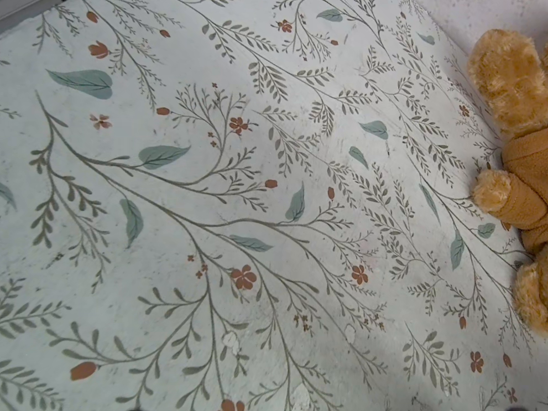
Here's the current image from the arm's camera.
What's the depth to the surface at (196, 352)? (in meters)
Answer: 0.225 meters.
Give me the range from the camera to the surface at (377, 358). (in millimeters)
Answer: 259 millimeters.
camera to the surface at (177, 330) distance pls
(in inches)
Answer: 8.9 inches.
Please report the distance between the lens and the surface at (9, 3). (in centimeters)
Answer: 27.3 centimeters.
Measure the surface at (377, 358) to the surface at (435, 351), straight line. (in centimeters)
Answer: 5.5 centimeters.
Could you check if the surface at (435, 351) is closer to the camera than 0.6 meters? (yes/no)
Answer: Yes.
